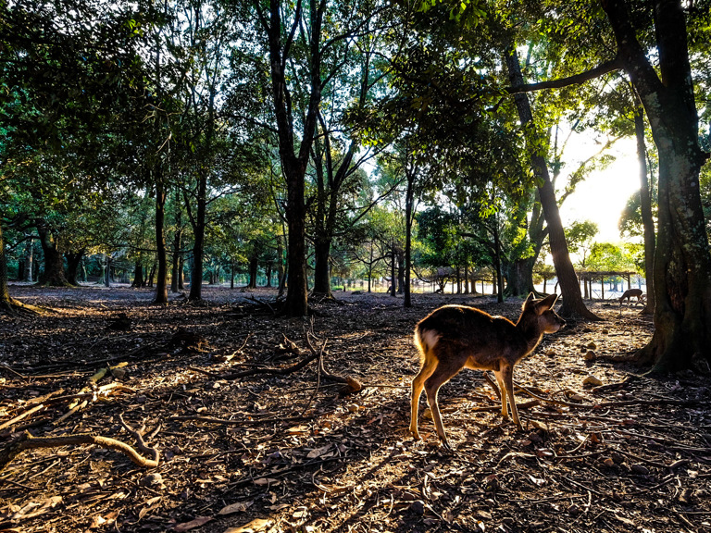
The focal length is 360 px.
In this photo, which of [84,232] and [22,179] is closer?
[22,179]

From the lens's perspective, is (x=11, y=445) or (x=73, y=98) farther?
(x=73, y=98)

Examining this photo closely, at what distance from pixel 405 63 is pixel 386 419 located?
6.33 m

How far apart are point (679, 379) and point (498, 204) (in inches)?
161

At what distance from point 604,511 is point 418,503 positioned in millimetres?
1321

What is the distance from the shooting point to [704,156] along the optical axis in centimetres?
532

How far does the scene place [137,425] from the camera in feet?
13.4

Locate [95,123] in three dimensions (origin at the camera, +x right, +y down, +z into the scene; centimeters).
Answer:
(-389, -216, 576)

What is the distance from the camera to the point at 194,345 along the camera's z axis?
7423 mm

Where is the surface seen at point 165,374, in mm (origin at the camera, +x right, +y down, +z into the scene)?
(-2951, 1696, 5894)

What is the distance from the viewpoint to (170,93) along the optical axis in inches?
278

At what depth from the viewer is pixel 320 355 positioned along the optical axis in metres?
6.03

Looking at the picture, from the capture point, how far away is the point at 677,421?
383cm

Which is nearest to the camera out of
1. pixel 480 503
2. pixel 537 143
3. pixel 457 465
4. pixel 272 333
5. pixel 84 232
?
pixel 480 503

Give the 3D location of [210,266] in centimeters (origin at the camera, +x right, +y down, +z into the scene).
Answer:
(-2511, -3, 6549)

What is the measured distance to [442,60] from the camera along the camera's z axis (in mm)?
6548

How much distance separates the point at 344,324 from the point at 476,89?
817 cm

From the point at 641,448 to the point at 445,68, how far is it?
635 centimetres

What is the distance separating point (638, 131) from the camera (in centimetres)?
1133

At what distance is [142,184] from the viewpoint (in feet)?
26.4

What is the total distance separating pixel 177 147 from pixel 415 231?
1431 inches

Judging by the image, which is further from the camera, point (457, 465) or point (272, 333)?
point (272, 333)

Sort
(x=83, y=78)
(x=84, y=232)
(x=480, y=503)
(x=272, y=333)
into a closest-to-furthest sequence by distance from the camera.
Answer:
(x=480, y=503), (x=83, y=78), (x=272, y=333), (x=84, y=232)
